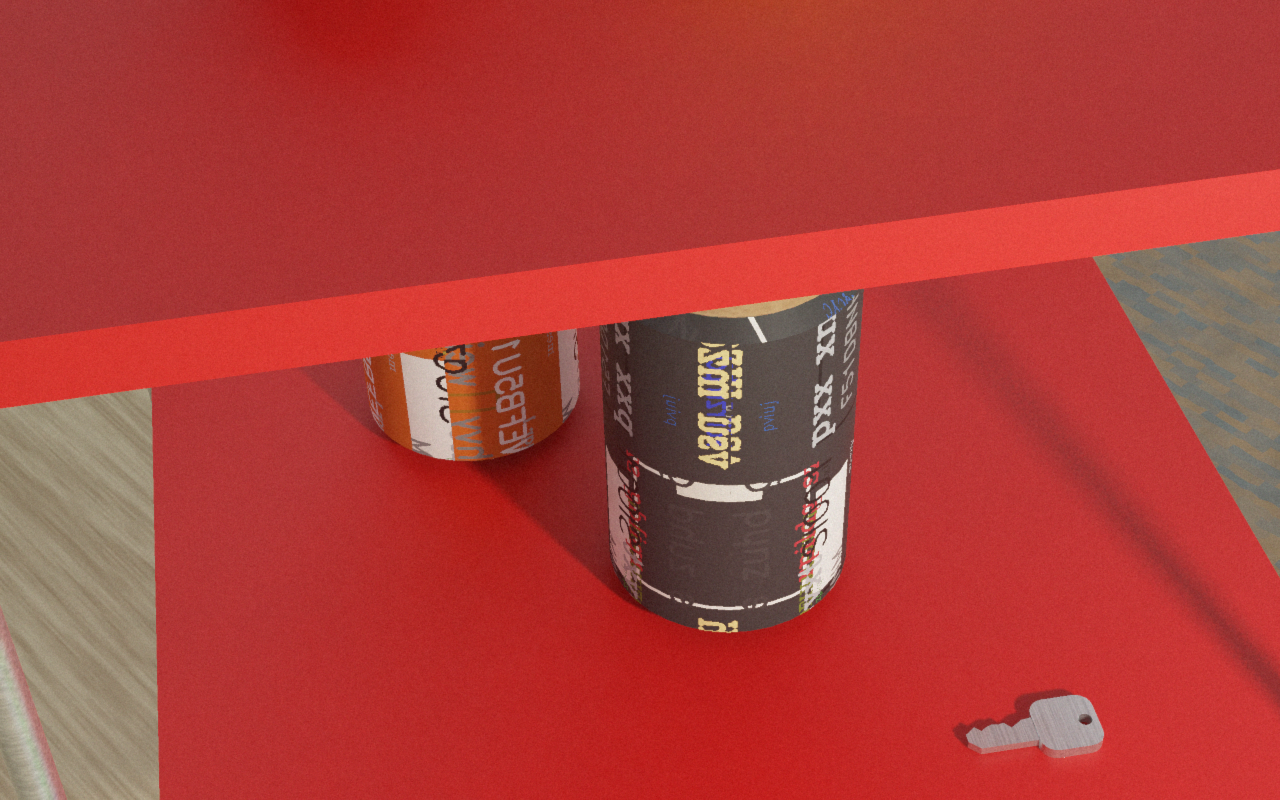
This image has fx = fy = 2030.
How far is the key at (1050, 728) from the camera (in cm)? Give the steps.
Physical span ≈ 3.9 cm
Endpoints: (966, 741), (1098, 721)
Span in the image = √((1098 - 966)² + (741 - 721)²) = 134 px
Distance = focal length · physical span / span in the image = 2030 · 3.9 / 134 = 59.1 cm
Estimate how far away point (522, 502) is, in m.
0.654
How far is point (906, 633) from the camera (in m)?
0.609
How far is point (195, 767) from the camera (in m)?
0.578
